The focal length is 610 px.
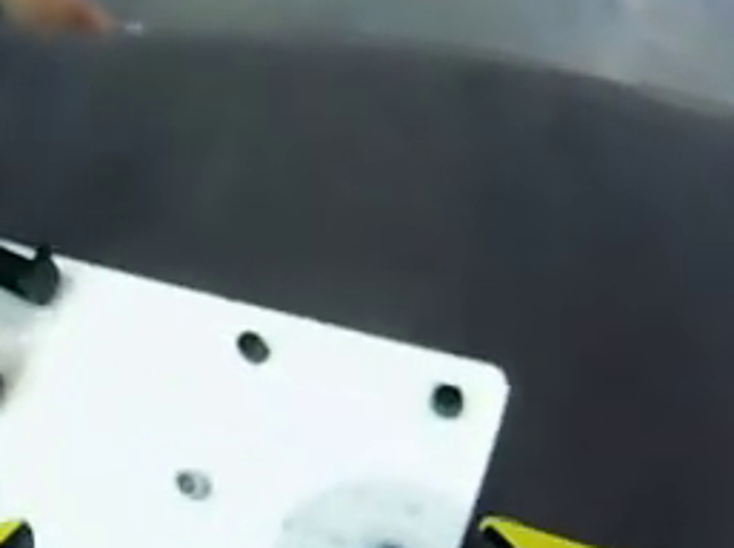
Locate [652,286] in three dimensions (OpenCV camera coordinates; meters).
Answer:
(0.120, 0.003, 0.233)

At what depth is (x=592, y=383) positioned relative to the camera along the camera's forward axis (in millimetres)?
217

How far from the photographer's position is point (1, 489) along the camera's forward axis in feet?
0.729

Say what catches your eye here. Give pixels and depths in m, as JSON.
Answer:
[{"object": "board", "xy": [132, 429], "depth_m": 0.229}]

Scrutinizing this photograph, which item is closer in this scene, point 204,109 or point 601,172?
point 601,172

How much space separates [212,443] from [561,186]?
0.611ft

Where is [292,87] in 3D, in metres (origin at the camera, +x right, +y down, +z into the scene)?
(-0.039, -0.104, 0.324)

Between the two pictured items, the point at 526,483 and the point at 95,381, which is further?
the point at 95,381

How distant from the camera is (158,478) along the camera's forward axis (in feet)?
0.710

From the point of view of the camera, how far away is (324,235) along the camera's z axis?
0.882 feet

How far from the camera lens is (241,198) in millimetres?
287

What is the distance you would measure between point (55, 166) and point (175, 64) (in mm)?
100

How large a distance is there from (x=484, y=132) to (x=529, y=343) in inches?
4.38

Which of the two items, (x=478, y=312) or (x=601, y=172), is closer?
(x=478, y=312)

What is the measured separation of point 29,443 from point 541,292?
0.754ft

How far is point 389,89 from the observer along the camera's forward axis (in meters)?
0.311

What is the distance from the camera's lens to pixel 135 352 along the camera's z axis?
0.247 metres

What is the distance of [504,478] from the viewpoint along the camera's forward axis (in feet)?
0.670
